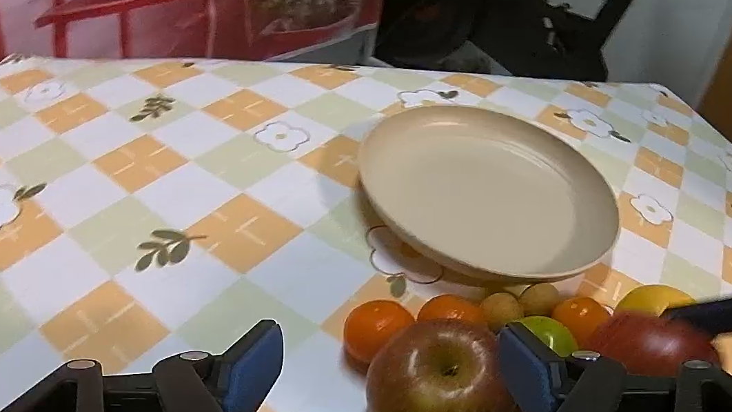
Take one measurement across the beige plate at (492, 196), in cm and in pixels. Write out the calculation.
Real size: about 19.0 cm
Edges: (359, 152), (615, 238)
Size in pixels = sqrt((615 - 359)^2 + (238 - 152)^2) = 270 px
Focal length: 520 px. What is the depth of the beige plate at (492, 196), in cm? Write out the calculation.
Depth = focal length * real size / size in pixels = 520 * 19.0 / 270 = 36.6 cm
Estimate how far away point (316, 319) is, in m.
0.275
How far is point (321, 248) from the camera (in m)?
0.318
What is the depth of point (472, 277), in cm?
31.9
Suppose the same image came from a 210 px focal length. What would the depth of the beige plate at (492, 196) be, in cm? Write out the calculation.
Depth = focal length * real size / size in pixels = 210 * 19.0 / 270 = 14.8 cm
